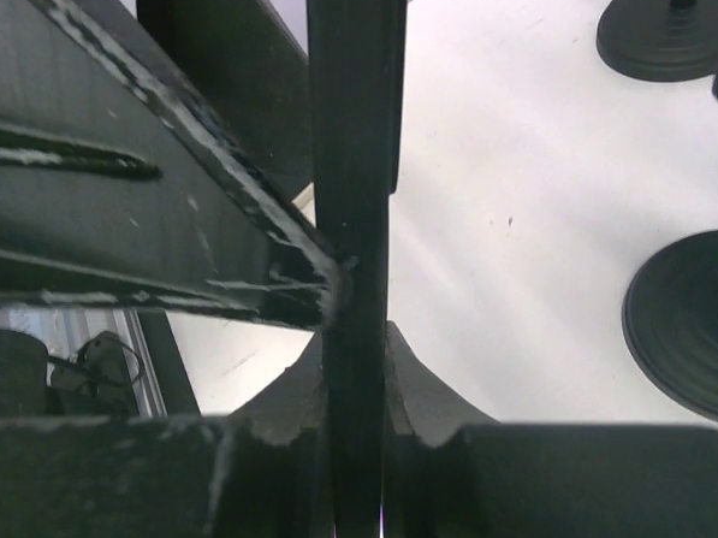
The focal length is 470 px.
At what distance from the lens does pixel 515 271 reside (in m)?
0.319

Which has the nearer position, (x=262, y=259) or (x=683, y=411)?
(x=262, y=259)

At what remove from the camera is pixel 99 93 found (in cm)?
6.3

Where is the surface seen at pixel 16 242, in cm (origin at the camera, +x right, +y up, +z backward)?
(-5.3, 0.4, -7.2)

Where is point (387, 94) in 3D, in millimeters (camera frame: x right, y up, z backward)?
(4, 25, -67)

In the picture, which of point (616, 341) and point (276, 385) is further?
point (616, 341)

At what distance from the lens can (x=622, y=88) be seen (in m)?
0.359

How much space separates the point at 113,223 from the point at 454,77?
0.415 meters

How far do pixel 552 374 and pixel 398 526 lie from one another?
239 mm

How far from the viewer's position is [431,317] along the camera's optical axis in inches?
12.81

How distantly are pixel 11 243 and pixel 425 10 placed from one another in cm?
51.6

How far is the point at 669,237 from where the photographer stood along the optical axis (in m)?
0.292

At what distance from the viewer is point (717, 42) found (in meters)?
0.332

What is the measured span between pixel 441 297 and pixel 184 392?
21.7cm

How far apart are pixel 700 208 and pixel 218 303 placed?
0.327 meters

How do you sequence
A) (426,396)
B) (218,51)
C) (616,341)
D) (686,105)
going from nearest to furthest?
(426,396), (218,51), (616,341), (686,105)

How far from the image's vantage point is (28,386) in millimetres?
278

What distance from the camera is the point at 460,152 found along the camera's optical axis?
386 millimetres

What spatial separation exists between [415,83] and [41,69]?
0.422 metres

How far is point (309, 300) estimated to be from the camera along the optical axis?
7.6 cm

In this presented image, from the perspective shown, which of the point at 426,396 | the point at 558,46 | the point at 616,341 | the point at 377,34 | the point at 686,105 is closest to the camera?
the point at 377,34

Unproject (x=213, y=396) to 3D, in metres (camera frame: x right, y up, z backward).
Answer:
(-0.112, -0.099, -0.361)

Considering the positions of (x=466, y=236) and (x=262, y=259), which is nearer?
(x=262, y=259)
